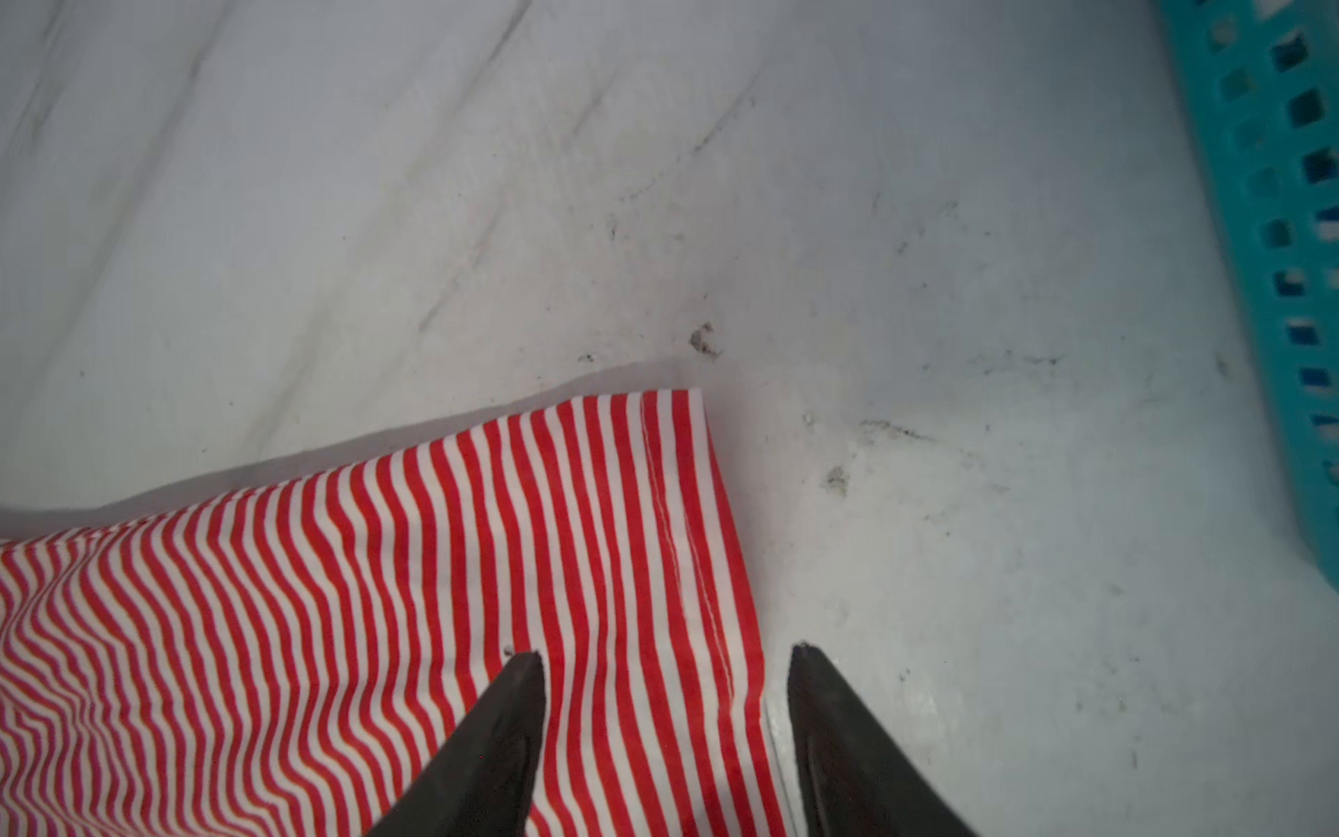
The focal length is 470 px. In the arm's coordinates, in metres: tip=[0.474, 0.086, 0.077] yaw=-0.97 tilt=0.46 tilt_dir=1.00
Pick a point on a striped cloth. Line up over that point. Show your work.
Striped cloth: pixel (253, 649)
Going straight down, the gripper lands at: (688, 571)
Gap right in the image ≈ -0.160 m
Gap up in the image ≈ -0.036 m
Image right, in the arm's axes = (cos(yaw), sin(yaw)) = (cos(-0.97), sin(-0.97)) = (0.565, -0.825)
Image up, in the arm's axes = (-sin(yaw), cos(yaw)) = (0.825, 0.565)
Move = gap right × image right + gap up × image up = -0.160 × (0.565, -0.825) + (-0.036) × (0.825, 0.565) = (-0.120, 0.112) m
New position = tip + move = (0.474, 0.086) + (-0.120, 0.112) = (0.354, 0.198) m
Distance to move = √((-0.120)² + 0.112²) = 0.164 m
Lined up before the move (within 0.02 m)? 0.164 ≥ 0.02, so no
